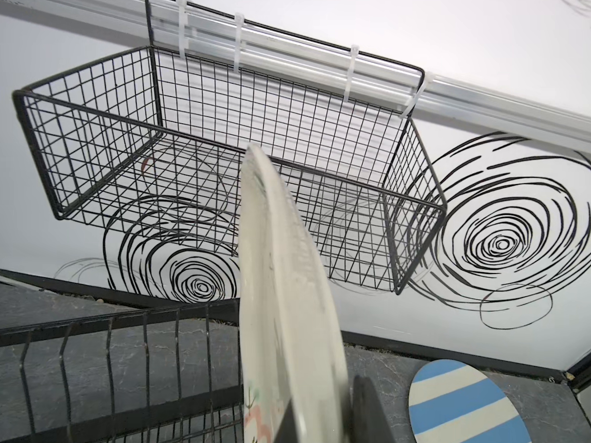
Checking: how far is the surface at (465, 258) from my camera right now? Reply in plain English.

45.2 centimeters or so.

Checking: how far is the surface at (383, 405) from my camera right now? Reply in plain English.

46.1 centimeters or so.

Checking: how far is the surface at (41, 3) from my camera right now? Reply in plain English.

31.5 centimeters or so.

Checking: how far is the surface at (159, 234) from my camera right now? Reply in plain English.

52.5 centimeters or so.

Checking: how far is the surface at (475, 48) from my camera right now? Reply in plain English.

28.8 centimeters or so.

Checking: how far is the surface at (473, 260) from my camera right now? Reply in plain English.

45.2 centimeters or so.

